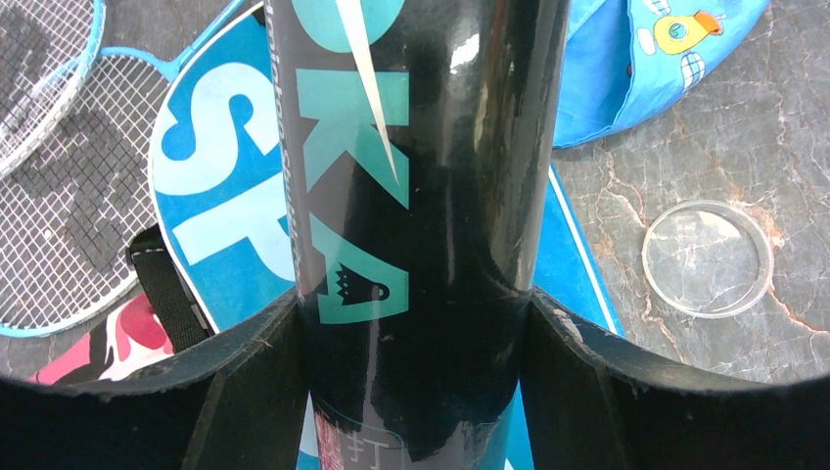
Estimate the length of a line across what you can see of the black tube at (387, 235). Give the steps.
Real span ≈ 5.6 cm
Edge pixels: (292, 235), (538, 235)
Apparent span = 538 − 292 = 246 px
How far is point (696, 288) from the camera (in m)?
0.239
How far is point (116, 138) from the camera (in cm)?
32.6
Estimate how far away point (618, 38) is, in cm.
25.2
